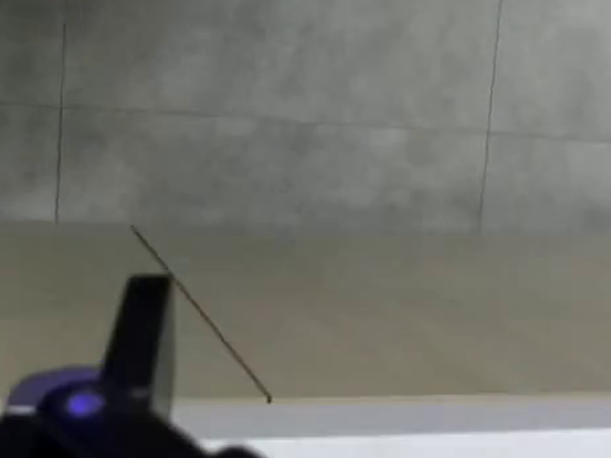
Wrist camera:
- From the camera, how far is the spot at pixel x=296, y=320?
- ~0.58 m.
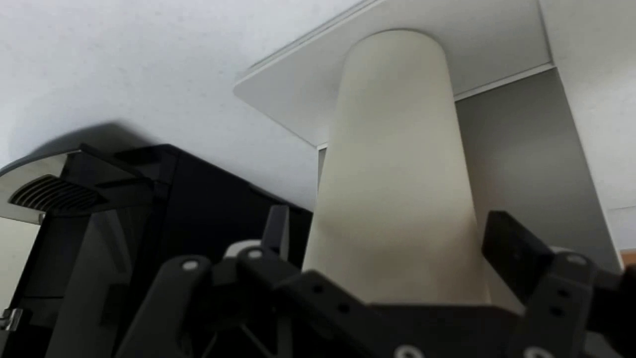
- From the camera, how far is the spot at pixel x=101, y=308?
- ~0.30 m.
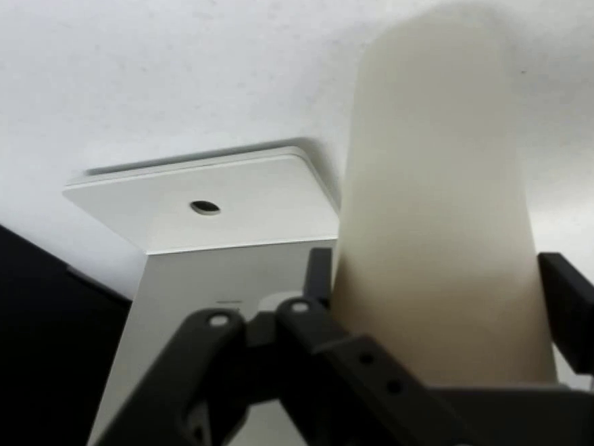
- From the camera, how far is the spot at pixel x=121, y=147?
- ~0.34 m.
